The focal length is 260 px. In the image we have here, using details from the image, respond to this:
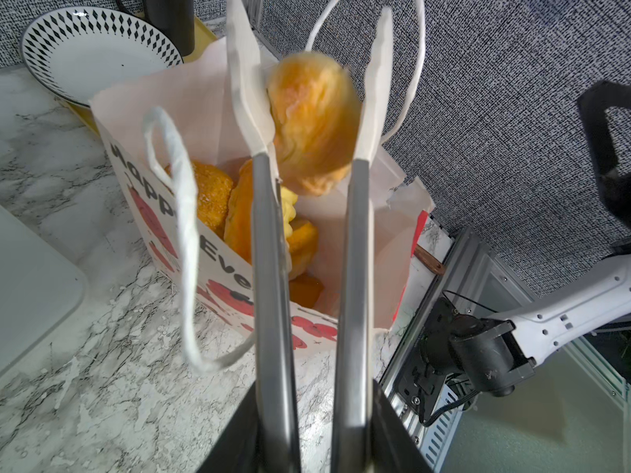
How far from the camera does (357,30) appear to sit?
0.542 m

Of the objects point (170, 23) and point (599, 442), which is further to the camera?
point (599, 442)

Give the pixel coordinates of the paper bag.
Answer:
(210, 270)

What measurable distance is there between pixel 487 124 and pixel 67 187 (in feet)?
2.256

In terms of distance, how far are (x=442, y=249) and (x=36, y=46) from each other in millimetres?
763

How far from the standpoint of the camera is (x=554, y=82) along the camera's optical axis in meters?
0.426

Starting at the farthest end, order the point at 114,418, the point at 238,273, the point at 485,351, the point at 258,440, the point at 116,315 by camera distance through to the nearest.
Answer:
the point at 485,351 > the point at 116,315 > the point at 114,418 > the point at 238,273 > the point at 258,440

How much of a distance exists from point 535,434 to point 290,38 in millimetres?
926

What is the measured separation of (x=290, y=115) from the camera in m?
0.110

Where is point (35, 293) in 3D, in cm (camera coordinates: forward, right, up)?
(29.4, -32.1, -6.1)

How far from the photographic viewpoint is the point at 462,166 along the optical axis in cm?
57.8

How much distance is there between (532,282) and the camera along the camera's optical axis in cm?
62.7

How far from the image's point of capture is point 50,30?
394 millimetres

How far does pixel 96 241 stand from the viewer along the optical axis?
33.6cm

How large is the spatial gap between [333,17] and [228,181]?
0.500 m

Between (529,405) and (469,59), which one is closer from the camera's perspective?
(469,59)

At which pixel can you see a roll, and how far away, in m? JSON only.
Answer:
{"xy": [312, 123], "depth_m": 0.112}

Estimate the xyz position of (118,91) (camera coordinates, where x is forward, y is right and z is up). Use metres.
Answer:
(0.147, -0.111, 0.076)

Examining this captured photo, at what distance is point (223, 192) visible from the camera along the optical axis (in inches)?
9.54
